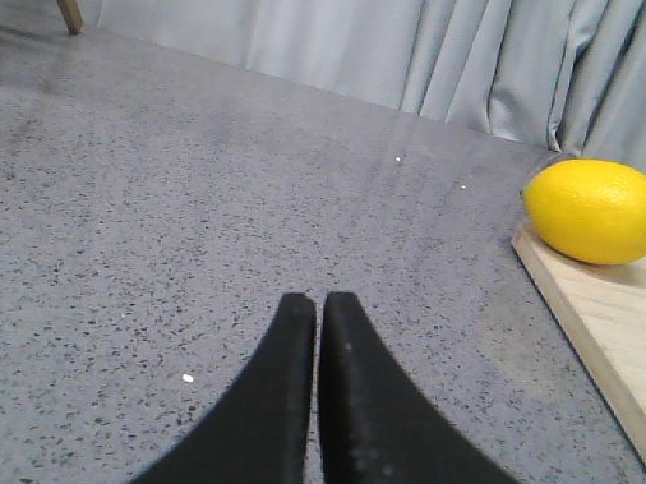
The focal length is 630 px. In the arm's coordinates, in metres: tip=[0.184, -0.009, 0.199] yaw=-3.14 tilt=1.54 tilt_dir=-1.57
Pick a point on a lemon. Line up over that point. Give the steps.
Lemon: at (598, 210)
Spot straight below the gripper: below the image
Gap right in the image: about 0.187 m
Gap up in the image: about 0.246 m
Image right, in the arm's axes = (cos(yaw), sin(yaw)) = (cos(-3.14), sin(-3.14)) = (-1.000, -0.002)
Image up, in the arm's axes = (-sin(yaw), cos(yaw)) = (0.002, -1.000)
Move = gap right * image right + gap up * image up = 0.187 * (-1.000, -0.002) + 0.246 * (0.002, -1.000) = (-0.187, -0.246) m
New position = tip + move = (0.184, -0.009) + (-0.187, -0.246) = (-0.003, -0.255) m
Length of the move = sqrt((-0.187)^2 + (-0.246)^2) = 0.309 m
Lined up to begin with (within 0.02 m)? 0.309 >= 0.02, so no
